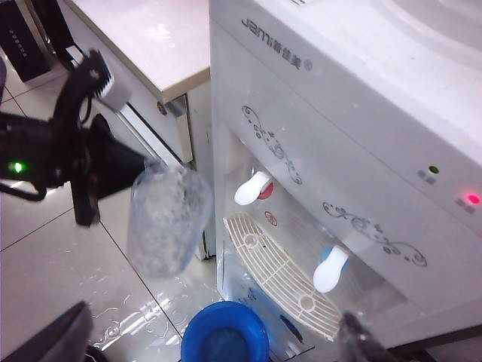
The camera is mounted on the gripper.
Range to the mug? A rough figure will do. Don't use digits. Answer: Thirty-one centimetres.
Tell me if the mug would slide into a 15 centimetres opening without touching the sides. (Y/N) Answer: Y.
